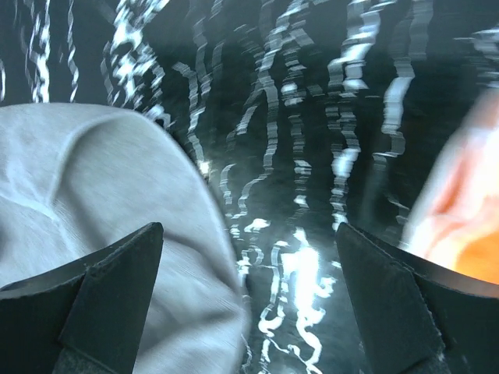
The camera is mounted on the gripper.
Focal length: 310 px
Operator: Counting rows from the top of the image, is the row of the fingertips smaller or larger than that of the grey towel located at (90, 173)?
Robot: larger
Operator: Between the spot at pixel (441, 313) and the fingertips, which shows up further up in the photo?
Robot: the fingertips
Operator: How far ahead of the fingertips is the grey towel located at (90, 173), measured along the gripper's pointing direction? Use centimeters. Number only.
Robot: 12.8
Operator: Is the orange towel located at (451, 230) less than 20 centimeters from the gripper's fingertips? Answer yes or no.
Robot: yes
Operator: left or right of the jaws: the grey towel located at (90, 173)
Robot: left
